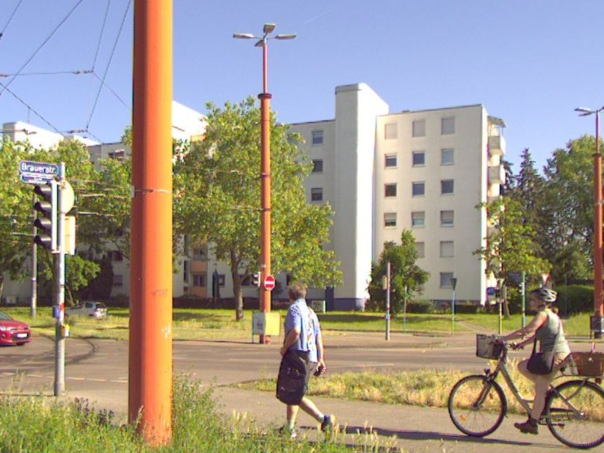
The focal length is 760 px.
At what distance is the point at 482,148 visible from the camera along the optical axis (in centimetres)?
7593

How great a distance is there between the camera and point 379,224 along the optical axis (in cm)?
7563

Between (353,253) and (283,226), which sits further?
(353,253)

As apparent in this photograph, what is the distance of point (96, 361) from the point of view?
61.8 ft

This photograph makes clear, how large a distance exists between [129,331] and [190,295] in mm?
69843

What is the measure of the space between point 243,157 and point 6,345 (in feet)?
103

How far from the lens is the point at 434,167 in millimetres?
74338

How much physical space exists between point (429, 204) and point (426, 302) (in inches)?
402

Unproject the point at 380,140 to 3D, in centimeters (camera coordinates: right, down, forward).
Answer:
(727, -784, 7630)

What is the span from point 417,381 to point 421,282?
6189 cm

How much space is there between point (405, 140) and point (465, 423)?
6757cm

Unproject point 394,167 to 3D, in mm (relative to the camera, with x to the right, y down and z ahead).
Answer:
(8536, -5302, 75584)

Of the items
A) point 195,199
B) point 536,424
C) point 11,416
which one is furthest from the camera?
point 195,199

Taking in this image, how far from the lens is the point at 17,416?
715cm

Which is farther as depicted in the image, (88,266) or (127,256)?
(88,266)

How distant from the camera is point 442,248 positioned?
73.5 meters

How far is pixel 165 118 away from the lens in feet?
25.0

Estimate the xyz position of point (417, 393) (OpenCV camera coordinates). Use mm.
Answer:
(1786, 2541, 12223)

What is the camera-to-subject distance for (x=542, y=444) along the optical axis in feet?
27.7

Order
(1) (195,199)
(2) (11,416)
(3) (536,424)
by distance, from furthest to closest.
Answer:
1. (1) (195,199)
2. (3) (536,424)
3. (2) (11,416)

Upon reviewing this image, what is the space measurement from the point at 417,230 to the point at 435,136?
27.7ft

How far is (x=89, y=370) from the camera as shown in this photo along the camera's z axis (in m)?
16.5

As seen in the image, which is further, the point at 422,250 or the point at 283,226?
the point at 422,250
